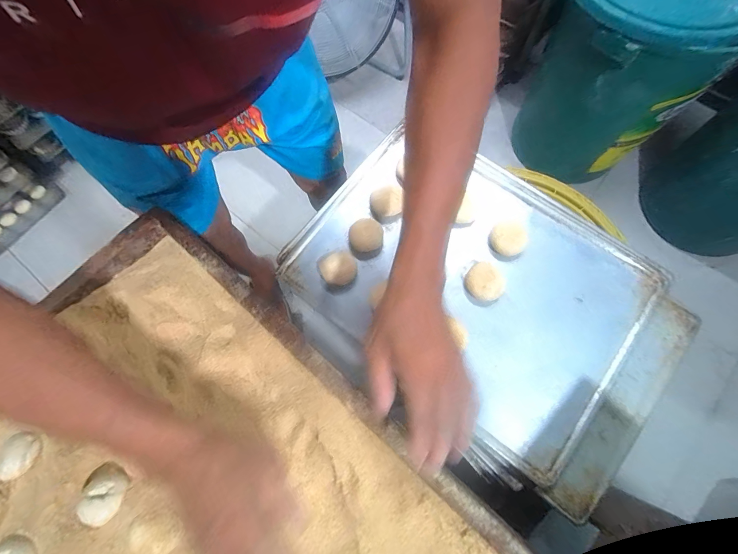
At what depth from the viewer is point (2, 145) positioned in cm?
103.9

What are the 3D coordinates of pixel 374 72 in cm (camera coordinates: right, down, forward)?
(2.3, -77.9, 126.8)

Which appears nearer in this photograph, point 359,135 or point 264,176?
point 264,176

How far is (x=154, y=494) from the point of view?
356 mm

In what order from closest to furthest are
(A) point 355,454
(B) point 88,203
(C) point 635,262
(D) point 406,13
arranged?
(A) point 355,454 → (C) point 635,262 → (D) point 406,13 → (B) point 88,203

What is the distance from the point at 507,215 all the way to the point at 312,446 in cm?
40.5

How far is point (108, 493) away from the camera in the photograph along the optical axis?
14.00 inches

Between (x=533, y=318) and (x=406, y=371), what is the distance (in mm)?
260

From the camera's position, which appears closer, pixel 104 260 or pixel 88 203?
pixel 104 260

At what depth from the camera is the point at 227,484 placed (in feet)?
0.848

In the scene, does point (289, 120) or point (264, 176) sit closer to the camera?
point (289, 120)

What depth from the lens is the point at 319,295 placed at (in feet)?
1.590

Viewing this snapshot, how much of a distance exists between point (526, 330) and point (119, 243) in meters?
0.568

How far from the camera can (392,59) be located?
1253 millimetres

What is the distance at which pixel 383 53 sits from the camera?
1.266 meters

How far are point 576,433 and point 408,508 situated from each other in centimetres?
22.8

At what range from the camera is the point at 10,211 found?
108.8 cm

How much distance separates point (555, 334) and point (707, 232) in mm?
965

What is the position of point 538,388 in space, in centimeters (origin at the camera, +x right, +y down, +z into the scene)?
(21.9, 14.4, 43.0)

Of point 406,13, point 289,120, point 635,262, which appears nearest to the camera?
point 635,262

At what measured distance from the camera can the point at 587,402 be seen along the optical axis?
42.2 cm

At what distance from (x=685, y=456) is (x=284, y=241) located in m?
1.412

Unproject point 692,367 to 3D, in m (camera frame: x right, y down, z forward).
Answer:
(0.996, 0.278, 1.025)
